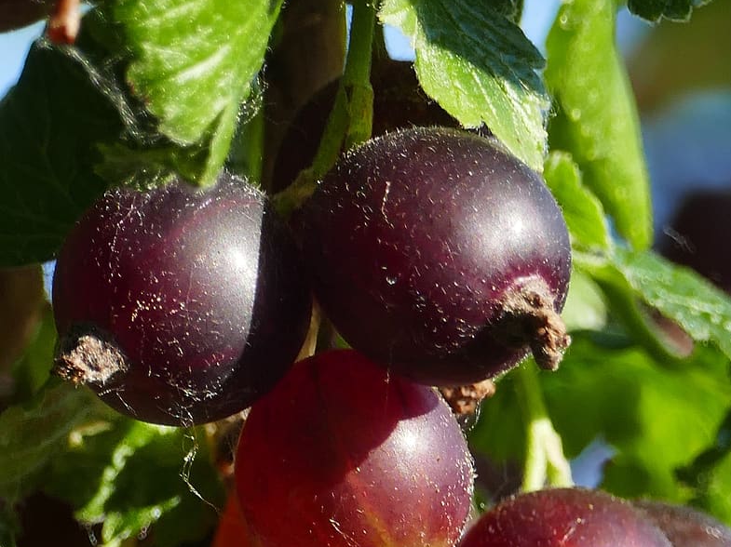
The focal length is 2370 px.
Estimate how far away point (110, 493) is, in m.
0.150
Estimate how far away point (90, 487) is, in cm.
14.9
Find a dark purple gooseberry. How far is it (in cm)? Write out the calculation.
Pixel: (439, 255)
Opposite edges: (324, 180), (564, 340)
Apparent span = sqrt((564 - 324)^2 + (340 - 180)^2) = 288 px
Actual span: about 1.5 cm
Distance = focal length * actual span / apparent span = 2370 * 1.5 / 288 = 12.3 cm
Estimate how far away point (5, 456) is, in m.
0.146
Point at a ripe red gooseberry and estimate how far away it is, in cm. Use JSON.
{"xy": [356, 486], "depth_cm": 12.7}
